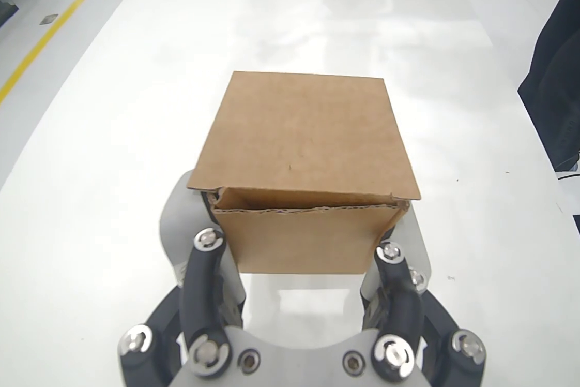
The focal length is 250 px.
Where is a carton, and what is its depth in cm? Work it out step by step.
Pixel: (304, 146)
Edge pixels: (193, 170), (414, 177)
Size in the image = √((414 − 193)² + (177 − 170)²) = 221 px
Physical size ≈ 8.2 cm
Depth = focal length × physical size / size in the image = 250 × 8.2 / 221 = 9.3 cm
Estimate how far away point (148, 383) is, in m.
0.063
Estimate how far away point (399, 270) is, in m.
0.082
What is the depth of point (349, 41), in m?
0.337
